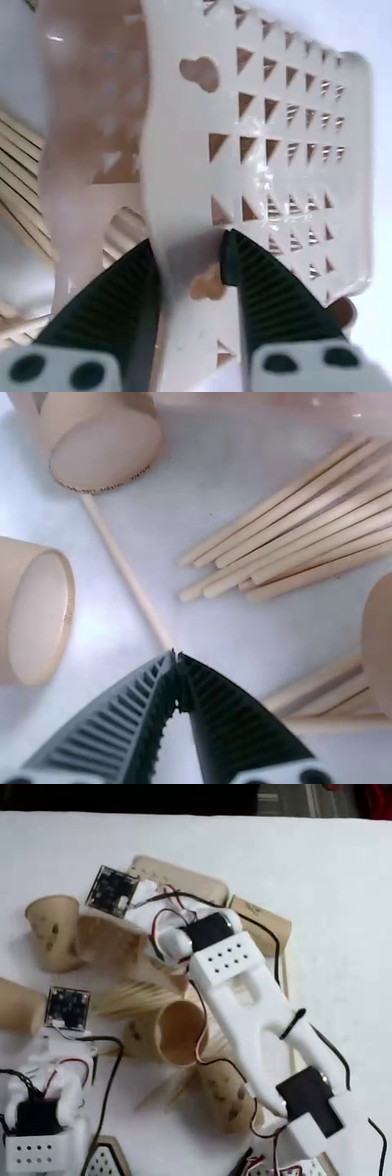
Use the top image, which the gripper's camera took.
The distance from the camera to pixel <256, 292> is 4.0 inches.
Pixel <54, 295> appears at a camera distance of 8.2 inches.
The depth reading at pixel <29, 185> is 7.9 inches.
